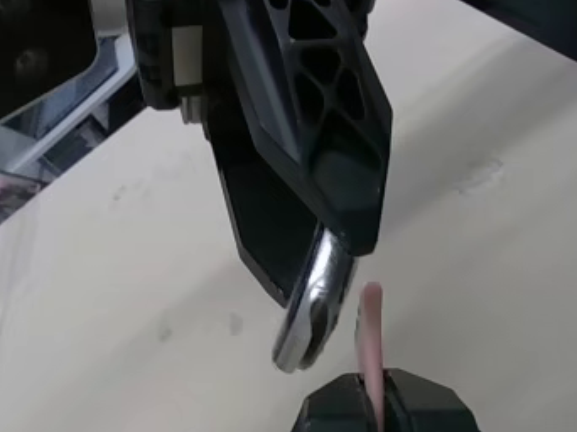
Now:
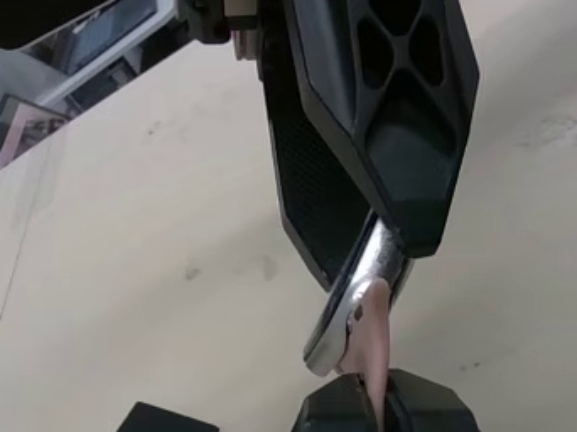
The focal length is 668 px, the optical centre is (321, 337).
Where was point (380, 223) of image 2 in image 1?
moved
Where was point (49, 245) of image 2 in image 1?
[29, 317]
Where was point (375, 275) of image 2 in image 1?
moved
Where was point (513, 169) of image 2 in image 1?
[448, 212]
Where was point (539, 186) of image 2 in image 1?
[471, 227]
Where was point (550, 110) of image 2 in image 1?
[478, 153]
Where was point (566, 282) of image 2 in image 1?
[499, 317]
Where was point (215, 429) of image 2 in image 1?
out of view
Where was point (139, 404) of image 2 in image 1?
out of view
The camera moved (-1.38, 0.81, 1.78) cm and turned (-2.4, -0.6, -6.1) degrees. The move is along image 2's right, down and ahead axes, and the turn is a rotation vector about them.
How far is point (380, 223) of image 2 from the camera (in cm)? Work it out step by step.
Match in image 1: it moved, so can't triangulate
Depth ≈ 10.0 cm
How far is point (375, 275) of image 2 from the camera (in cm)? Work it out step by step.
Match in image 1: it moved, so can't triangulate
Depth ≈ 10.0 cm
